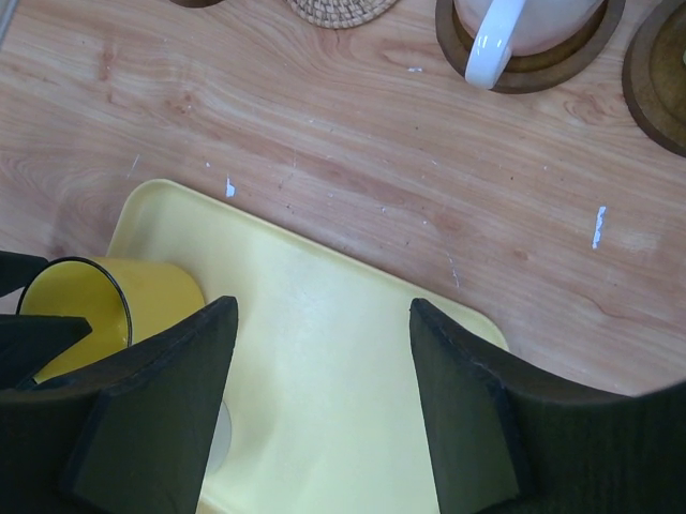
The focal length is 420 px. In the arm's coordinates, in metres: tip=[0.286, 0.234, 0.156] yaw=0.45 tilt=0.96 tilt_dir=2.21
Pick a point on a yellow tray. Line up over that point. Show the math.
Yellow tray: at (323, 393)
Spot straight below the gripper: (382, 297)
Offset right in the picture ≈ -0.042 m
Offset up in the picture ≈ -0.067 m
Picture right, in the arm's axes = (cos(yaw), sin(yaw)) = (cos(0.45), sin(0.45)) = (0.900, 0.435)
Picture up, in the arm's axes = (-sin(yaw), cos(yaw)) = (-0.435, 0.900)
Move = offset right × picture right + offset up × picture up = -0.042 × (0.900, 0.435) + (-0.067) × (-0.435, 0.900) = (-0.009, -0.079) m
New position = tip + move = (0.286, 0.234) + (-0.009, -0.079) = (0.277, 0.155) m
Length of the move = √((-0.009)² + (-0.079)²) = 0.080 m
Lined up before moving (within 0.02 m)? 0.080 ≥ 0.02, so no
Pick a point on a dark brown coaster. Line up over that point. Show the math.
Dark brown coaster: at (530, 74)
Spot straight below the gripper: (382, 297)
Offset right in the picture ≈ 0.094 m
Offset up in the picture ≈ 0.139 m
Picture right, in the arm's axes = (cos(yaw), sin(yaw)) = (cos(0.45), sin(0.45)) = (0.900, 0.435)
Picture up, in the arm's axes = (-sin(yaw), cos(yaw)) = (-0.435, 0.900)
Move = offset right × picture right + offset up × picture up = 0.094 × (0.900, 0.435) + 0.139 × (-0.435, 0.900) = (0.024, 0.166) m
New position = tip + move = (0.286, 0.234) + (0.024, 0.166) = (0.310, 0.400) m
Length of the move = √(0.024² + 0.166²) = 0.168 m
Lined up before moving (within 0.02 m)? 0.168 ≥ 0.02, so no
